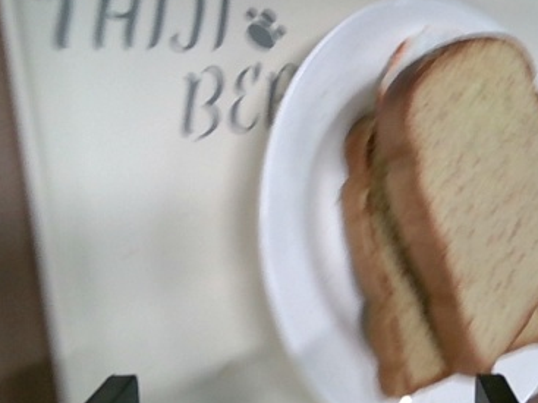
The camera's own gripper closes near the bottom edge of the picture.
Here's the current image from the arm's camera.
fingertips—the top slice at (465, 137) distance in centimeters?

14.3

Where along the depth axis is the plate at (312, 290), counting from the camera in centimeters?

26.6

